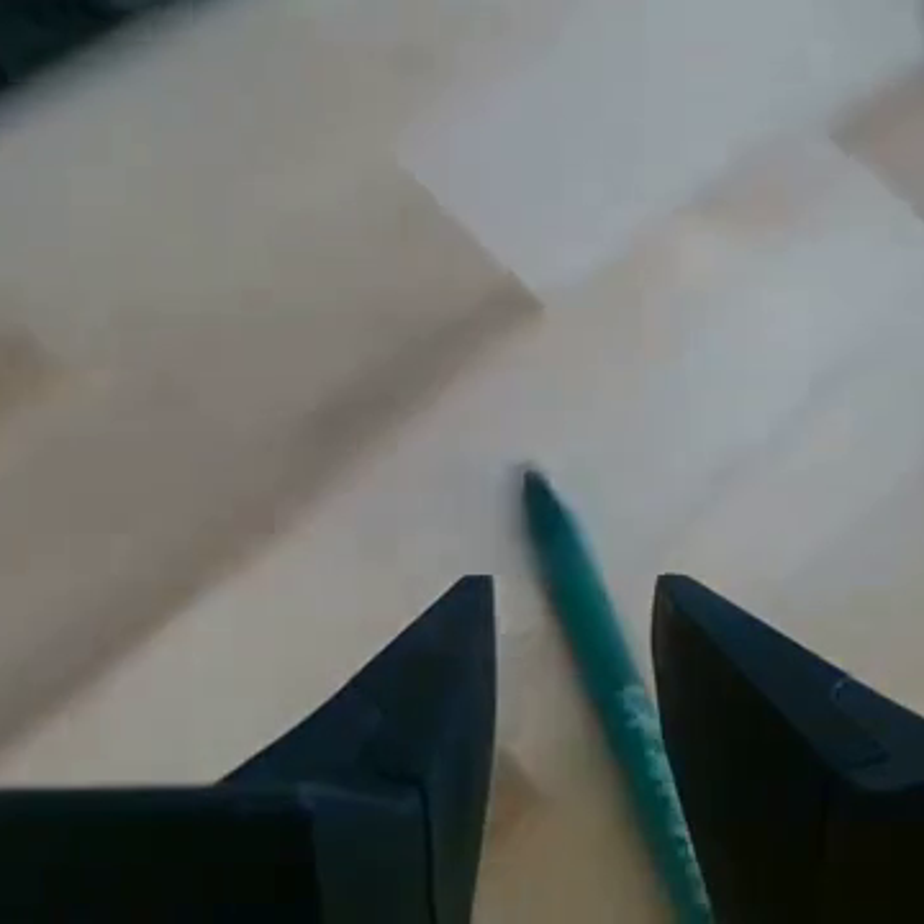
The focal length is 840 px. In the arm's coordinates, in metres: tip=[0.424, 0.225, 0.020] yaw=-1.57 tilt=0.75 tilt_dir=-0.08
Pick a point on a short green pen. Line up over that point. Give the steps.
Short green pen: at (599, 673)
Where the gripper would land: (553, 636)
Offset right in the picture ≈ 0.006 m
Offset up in the picture ≈ -0.006 m
Picture right, in the arm's axes = (cos(yaw), sin(yaw)) = (cos(-1.57), sin(-1.57)) = (0.001, -1.000)
Picture up, in the arm's axes = (-sin(yaw), cos(yaw)) = (1.000, 0.001)
Move = offset right × picture right + offset up × picture up = 0.006 × (0.001, -1.000) + (-0.006) × (1.000, 0.001) = (-0.006, -0.006) m
Goal = tip + move = (0.424, 0.225) + (-0.006, -0.006) = (0.418, 0.219) m
Distance to move = √((-0.006)² + (-0.006)²) = 0.008 m
Already lined up (within 0.02 m)? 0.008 < 0.02, so yes
